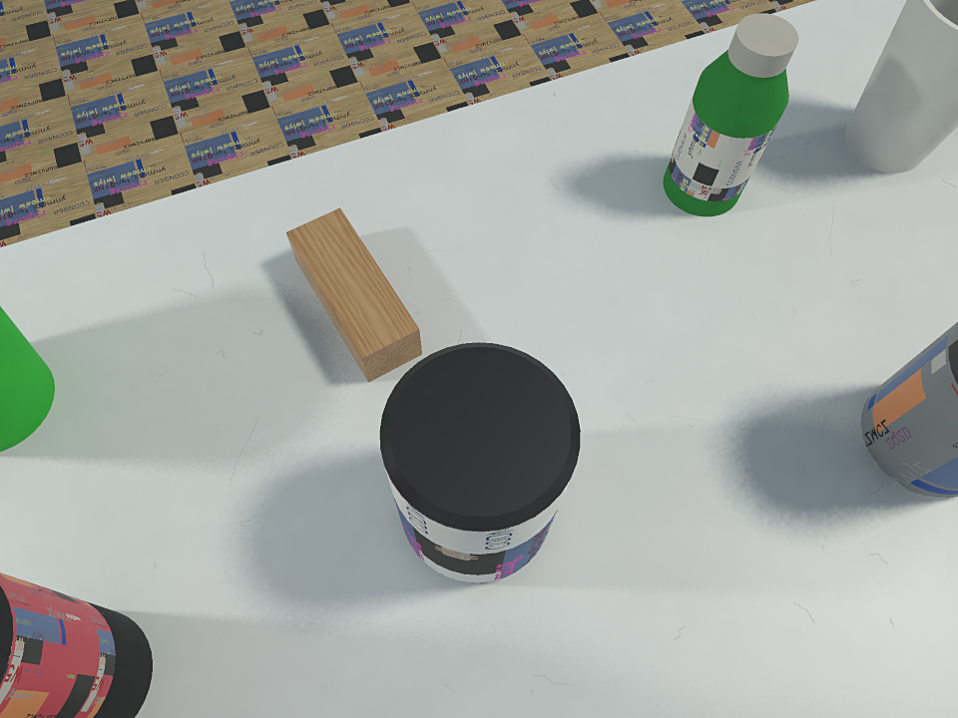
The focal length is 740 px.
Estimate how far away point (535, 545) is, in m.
0.321
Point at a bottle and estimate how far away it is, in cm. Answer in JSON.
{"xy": [731, 117], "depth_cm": 38.0}
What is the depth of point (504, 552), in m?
0.294
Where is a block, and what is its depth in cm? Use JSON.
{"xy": [355, 294], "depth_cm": 38.7}
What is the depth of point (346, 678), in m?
0.331
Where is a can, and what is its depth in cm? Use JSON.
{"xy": [479, 458], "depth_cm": 26.3}
